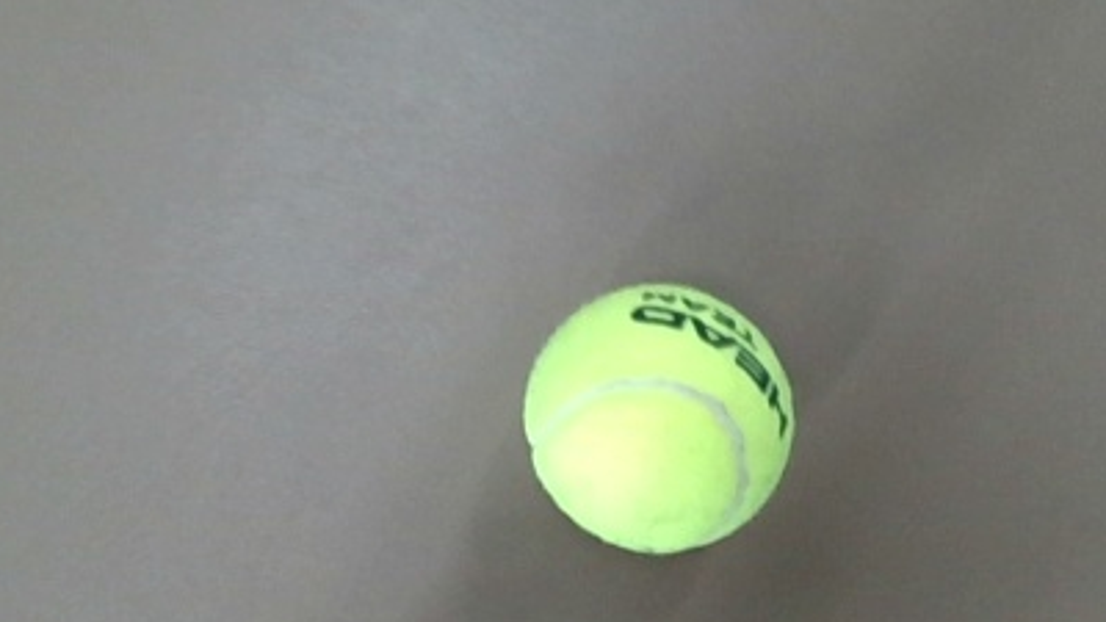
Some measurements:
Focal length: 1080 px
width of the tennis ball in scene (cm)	6.4
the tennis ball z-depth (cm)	24.2
